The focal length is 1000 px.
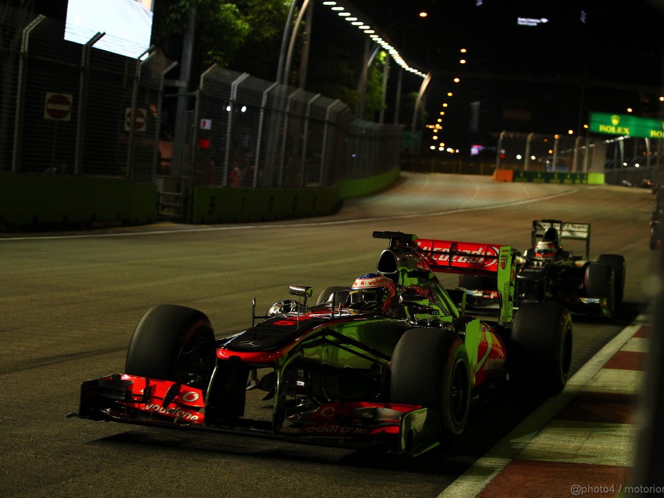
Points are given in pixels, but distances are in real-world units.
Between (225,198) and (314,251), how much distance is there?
7.08 m

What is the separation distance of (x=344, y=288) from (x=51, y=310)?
3925 mm

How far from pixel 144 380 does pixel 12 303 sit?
17.4 ft

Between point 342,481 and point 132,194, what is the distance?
1830 cm

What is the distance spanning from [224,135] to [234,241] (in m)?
6.93

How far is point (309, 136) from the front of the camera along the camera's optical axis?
32.6 m

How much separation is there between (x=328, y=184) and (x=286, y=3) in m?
8.71

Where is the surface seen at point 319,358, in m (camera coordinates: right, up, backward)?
(-0.07, -0.62, -5.63)

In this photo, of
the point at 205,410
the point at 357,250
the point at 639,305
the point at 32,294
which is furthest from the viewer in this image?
the point at 357,250

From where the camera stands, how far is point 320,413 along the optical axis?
5169 mm

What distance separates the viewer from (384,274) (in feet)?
23.4

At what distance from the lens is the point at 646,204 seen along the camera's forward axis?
45.9m

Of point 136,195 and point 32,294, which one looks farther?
point 136,195

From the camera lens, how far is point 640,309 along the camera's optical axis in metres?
13.8

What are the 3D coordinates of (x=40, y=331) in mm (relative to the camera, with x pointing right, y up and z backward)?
(-2522, -718, -8637)

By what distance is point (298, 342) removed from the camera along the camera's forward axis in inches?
208

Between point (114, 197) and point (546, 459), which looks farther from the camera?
point (114, 197)

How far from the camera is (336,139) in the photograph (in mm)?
36719

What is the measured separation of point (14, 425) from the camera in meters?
5.53

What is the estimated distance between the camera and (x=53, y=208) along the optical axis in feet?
64.5

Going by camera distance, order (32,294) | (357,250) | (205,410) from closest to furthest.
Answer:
1. (205,410)
2. (32,294)
3. (357,250)

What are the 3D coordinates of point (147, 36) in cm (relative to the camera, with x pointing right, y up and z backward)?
(-560, 645, -3023)

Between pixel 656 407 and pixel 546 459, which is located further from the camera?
pixel 546 459
